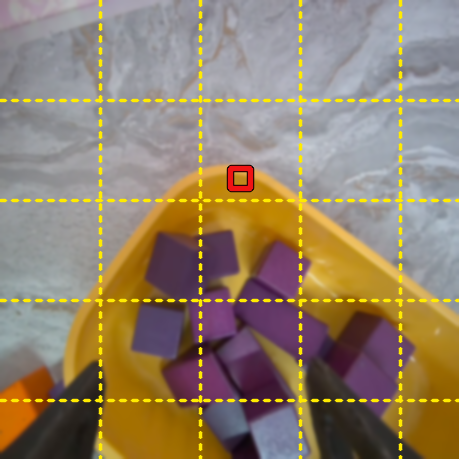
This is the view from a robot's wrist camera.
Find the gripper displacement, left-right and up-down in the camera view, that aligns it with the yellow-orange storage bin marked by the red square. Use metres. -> 0.020m to the right, 0.041m up.
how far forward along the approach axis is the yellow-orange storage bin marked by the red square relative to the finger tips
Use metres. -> 0.090m.
